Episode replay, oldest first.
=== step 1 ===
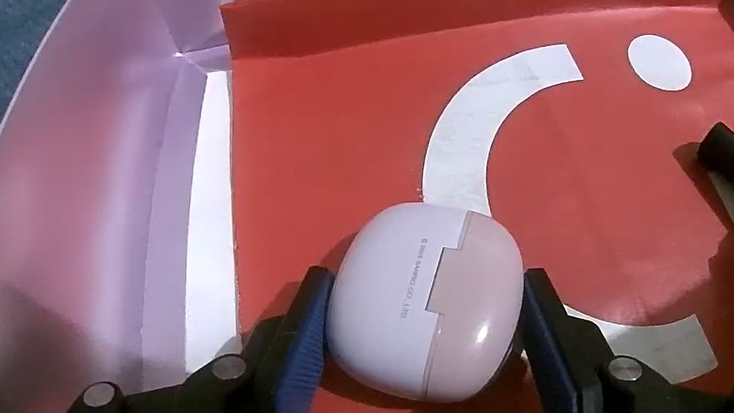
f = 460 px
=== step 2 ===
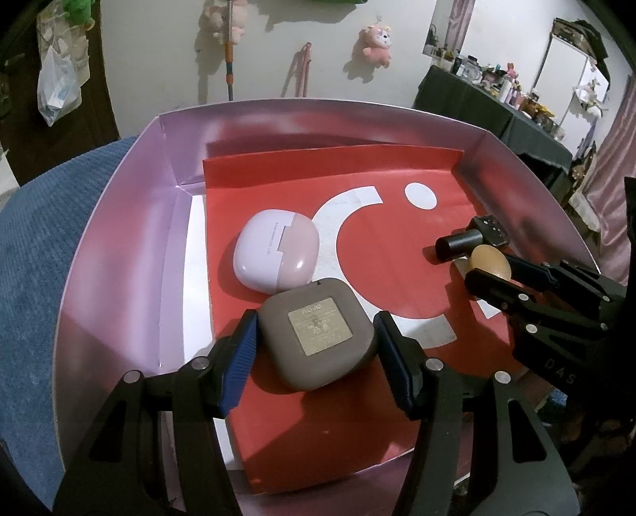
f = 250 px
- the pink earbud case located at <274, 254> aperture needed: 4.5 cm
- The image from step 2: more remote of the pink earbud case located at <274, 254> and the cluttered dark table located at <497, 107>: the cluttered dark table
